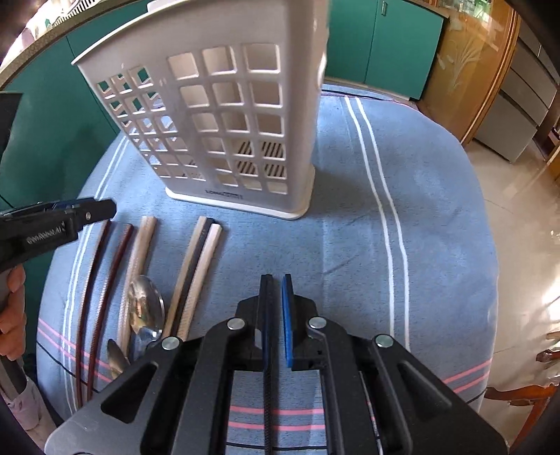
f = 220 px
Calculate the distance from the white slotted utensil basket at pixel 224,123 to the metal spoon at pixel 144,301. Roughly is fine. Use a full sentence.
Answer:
The metal spoon at pixel 144,301 lies at a distance from the white slotted utensil basket at pixel 224,123 of about 5 inches.
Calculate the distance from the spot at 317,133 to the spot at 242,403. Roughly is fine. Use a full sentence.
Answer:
The spot at 242,403 lies at a distance from the spot at 317,133 of about 10 inches.
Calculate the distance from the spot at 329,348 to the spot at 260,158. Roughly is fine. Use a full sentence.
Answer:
The spot at 260,158 lies at a distance from the spot at 329,348 of about 4 inches.
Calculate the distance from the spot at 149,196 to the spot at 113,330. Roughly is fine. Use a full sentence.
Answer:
The spot at 113,330 lies at a distance from the spot at 149,196 of about 5 inches.
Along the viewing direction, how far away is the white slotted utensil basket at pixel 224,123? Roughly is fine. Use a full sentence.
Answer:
The white slotted utensil basket at pixel 224,123 is at a depth of 4 inches.
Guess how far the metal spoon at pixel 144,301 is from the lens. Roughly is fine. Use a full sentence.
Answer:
The camera sees the metal spoon at pixel 144,301 at a depth of 5 inches.
